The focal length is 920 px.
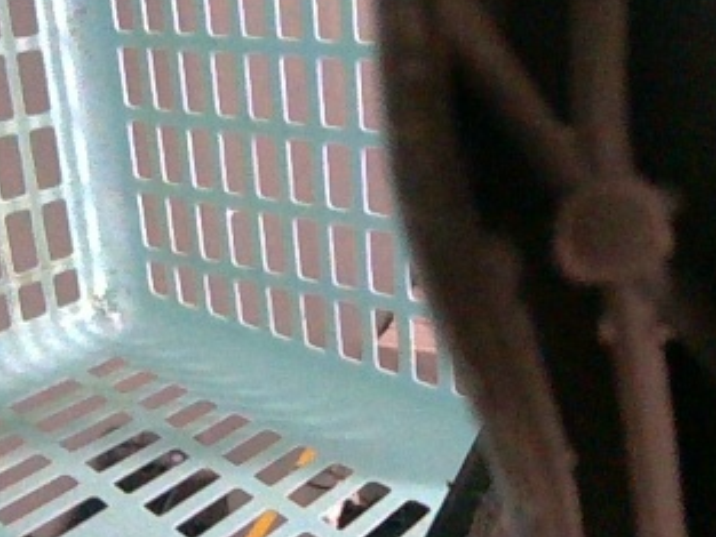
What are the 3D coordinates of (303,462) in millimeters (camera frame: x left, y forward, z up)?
(16, 300, -61)

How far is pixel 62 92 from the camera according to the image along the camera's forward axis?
0.339 meters

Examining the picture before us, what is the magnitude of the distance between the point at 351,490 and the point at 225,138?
4.81 inches

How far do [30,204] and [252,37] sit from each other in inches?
4.27

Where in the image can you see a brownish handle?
[602,90]

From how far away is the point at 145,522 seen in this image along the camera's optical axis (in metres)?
0.283

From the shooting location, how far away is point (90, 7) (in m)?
0.328

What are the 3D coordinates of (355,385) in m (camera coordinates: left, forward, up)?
(0.000, 0.313, -0.039)

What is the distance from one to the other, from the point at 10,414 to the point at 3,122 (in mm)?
100

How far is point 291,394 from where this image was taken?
321mm

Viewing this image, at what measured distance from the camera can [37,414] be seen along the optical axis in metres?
0.333

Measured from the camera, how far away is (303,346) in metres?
0.329

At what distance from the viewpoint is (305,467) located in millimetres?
296

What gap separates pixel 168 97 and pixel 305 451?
0.424ft

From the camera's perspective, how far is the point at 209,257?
341mm
